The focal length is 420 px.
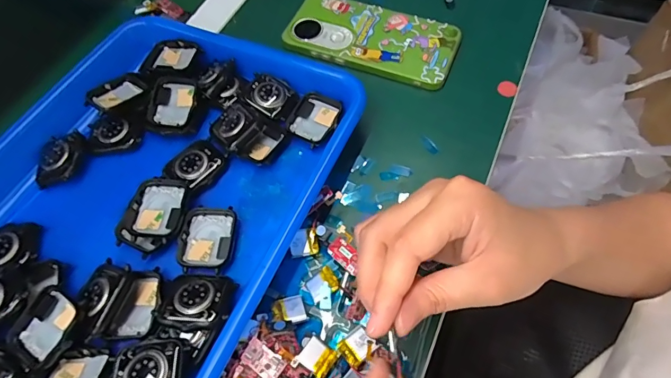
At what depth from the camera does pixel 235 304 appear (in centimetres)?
27.9

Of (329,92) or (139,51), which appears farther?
(139,51)

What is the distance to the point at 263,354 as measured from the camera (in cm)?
26.3

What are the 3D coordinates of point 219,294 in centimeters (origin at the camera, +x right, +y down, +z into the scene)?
(-7.3, 6.6, 27.5)

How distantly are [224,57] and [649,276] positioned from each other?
0.378 metres

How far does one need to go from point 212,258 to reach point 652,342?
27.7 cm

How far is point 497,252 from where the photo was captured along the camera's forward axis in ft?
0.670

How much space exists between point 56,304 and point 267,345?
0.444 feet

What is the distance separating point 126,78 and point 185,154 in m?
0.106

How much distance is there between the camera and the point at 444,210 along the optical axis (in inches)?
8.00

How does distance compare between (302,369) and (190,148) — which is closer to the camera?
(302,369)

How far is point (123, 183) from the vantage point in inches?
13.29

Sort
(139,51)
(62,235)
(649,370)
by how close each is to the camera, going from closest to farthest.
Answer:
(649,370)
(62,235)
(139,51)

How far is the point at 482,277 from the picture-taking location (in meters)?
0.203

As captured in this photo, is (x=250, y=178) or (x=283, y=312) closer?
(x=283, y=312)

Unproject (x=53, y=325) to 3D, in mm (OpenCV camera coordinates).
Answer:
(-174, 84, 275)

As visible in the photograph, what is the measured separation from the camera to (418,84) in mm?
368

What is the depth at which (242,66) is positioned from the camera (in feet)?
1.209

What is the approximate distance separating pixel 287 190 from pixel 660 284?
285 mm

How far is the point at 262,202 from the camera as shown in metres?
0.317

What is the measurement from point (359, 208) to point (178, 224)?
129 mm

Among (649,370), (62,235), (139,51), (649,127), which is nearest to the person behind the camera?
(649,370)

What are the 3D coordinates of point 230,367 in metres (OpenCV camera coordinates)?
(-0.062, 0.106, 0.260)
